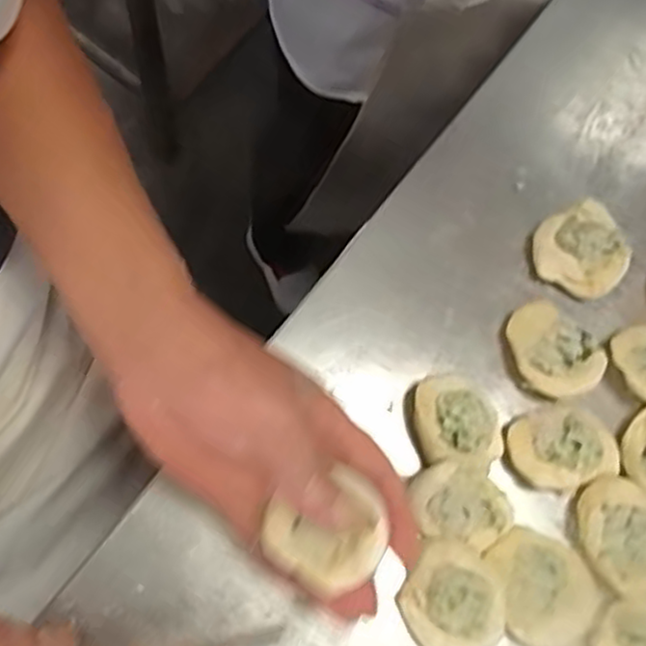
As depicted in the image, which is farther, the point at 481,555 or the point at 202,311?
the point at 481,555

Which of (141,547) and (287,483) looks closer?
(287,483)

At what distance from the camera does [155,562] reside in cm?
40.2

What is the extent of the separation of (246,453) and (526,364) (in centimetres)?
19.8

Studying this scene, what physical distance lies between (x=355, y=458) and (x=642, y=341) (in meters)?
0.21

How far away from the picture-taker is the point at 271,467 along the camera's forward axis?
31.8cm

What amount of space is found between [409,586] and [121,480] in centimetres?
21.1

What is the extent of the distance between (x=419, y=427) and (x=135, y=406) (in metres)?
0.18

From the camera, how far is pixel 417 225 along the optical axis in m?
0.48

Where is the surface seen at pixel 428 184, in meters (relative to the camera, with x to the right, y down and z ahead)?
(0.069, -0.093, 0.485)

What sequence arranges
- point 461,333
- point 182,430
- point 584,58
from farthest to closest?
point 584,58, point 461,333, point 182,430

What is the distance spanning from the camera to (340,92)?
2.206ft

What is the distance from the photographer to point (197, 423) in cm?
31.0

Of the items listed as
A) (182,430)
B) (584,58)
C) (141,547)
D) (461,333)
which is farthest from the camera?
(584,58)

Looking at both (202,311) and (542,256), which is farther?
(542,256)

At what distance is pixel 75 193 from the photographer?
35.2 cm

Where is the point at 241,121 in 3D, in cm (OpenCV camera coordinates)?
(-17.1, -42.2, 146.3)

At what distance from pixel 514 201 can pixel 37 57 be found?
12.48 inches

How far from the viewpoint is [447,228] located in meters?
0.48

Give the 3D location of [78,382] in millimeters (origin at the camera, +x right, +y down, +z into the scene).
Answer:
(-169, 41, 482)

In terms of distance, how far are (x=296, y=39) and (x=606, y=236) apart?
1.190 feet

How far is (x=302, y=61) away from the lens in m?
0.68

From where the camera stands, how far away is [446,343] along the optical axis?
0.46 meters
